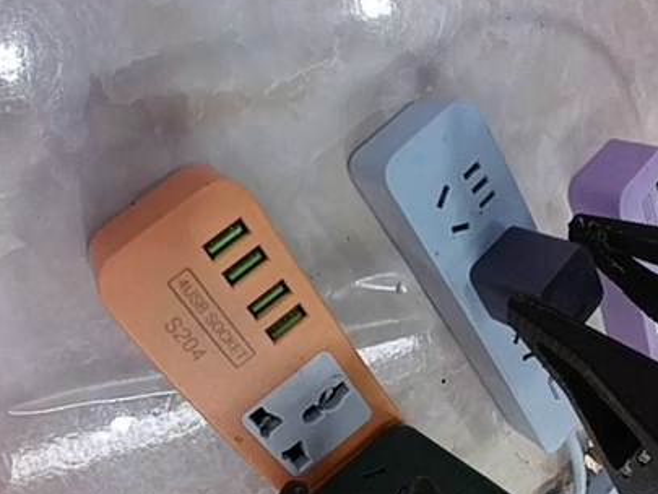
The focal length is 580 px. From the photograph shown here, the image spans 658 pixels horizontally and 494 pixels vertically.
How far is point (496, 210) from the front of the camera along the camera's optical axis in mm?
195

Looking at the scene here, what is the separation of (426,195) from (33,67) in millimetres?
126

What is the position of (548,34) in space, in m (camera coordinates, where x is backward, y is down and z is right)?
(-0.224, -0.091, 0.095)

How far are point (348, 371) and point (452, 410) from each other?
9.3 cm

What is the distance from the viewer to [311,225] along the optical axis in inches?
7.67

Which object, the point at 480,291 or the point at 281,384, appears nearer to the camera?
the point at 281,384

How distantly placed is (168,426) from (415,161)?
0.122 meters

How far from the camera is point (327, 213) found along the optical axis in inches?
7.74

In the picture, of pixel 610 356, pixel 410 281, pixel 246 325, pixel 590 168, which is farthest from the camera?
pixel 590 168

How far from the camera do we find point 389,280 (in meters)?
0.214

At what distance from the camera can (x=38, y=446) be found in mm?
168

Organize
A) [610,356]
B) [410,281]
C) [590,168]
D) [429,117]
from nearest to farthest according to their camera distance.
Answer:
[610,356], [429,117], [410,281], [590,168]

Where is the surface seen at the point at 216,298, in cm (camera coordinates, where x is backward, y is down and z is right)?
(-15.1, 1.4, -3.0)

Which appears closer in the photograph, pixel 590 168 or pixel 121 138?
pixel 121 138

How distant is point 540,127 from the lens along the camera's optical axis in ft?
0.765

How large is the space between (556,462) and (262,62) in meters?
0.270

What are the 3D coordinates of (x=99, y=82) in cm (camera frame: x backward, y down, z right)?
(-15.3, -4.7, -6.7)

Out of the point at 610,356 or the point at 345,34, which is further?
the point at 345,34

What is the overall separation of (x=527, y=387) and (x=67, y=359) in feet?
0.574

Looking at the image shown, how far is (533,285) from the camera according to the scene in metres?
0.171

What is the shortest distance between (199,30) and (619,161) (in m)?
0.192

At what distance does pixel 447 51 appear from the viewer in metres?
0.203

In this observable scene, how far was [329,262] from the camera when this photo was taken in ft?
0.659
